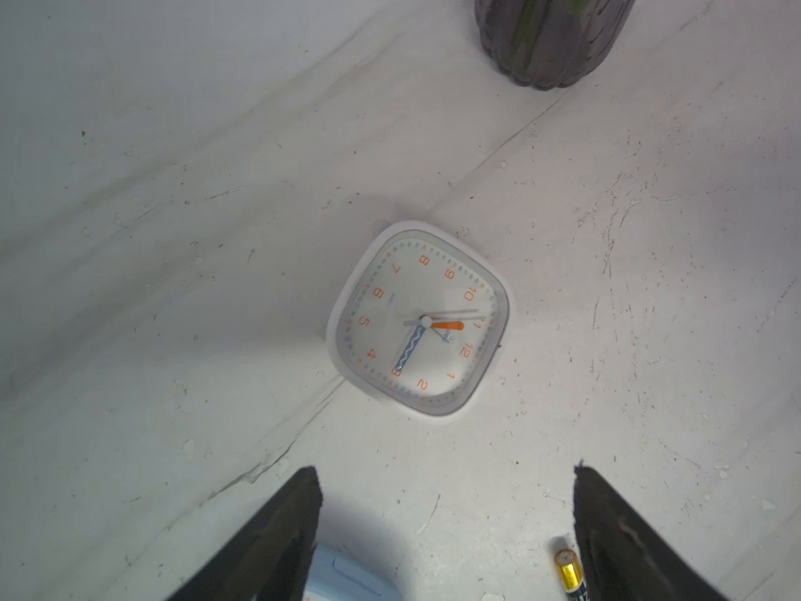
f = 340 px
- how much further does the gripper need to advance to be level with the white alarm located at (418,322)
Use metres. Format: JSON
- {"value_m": 0.096}
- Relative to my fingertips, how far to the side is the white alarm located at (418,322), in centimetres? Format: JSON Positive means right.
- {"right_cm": -1.7}
